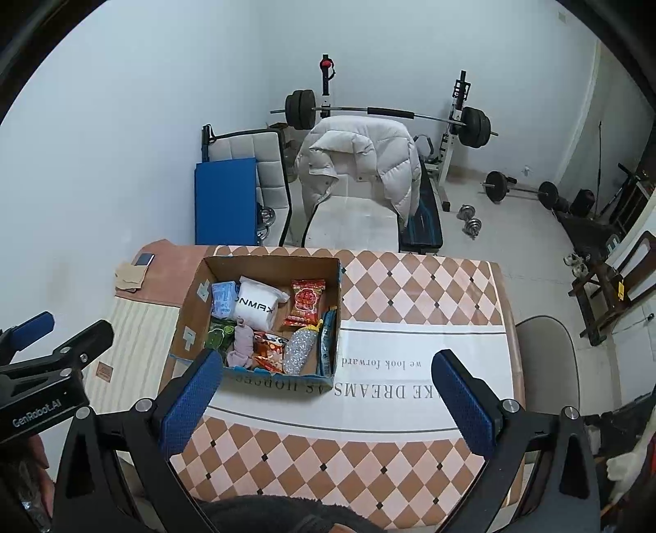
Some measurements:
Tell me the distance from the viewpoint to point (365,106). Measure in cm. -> 171.9 centimetres
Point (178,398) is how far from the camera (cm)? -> 7.4 centimetres
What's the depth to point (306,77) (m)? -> 1.538 metres
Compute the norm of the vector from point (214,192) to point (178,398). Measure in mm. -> 1167 millimetres
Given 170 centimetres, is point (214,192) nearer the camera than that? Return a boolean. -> true
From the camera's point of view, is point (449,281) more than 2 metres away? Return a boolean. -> false
